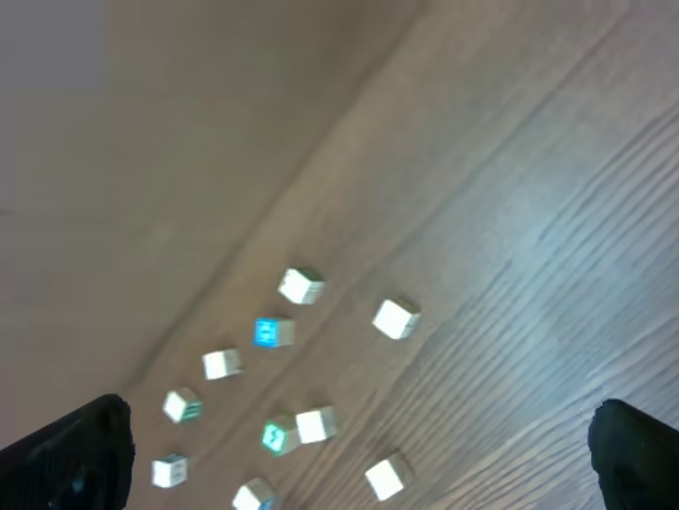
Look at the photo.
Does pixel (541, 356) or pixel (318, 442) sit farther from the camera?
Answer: pixel (318, 442)
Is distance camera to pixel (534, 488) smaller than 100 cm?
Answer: yes
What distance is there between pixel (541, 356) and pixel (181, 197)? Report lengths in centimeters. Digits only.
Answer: 39.0
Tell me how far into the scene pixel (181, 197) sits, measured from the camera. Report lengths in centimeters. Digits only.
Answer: 49.4
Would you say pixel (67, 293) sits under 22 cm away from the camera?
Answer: no
